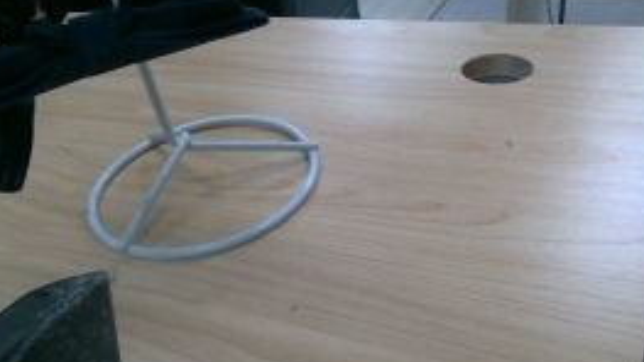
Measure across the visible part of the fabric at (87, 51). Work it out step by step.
True size ≈ 1.9 cm
Opposite edges: (77, 19), (95, 74)
Size in pixels = √((95 - 77)² + (74 - 19)²) = 58 px
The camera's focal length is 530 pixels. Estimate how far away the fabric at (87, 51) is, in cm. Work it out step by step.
Depth = focal length · true size / size in pixels = 530 · 1.9 / 58 = 17.4 cm
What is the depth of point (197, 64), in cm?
44.7
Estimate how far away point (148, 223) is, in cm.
29.4
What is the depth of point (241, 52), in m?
0.46
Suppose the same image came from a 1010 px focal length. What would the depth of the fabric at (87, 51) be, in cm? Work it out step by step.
Depth = focal length · true size / size in pixels = 1010 · 1.9 / 58 = 33.1 cm
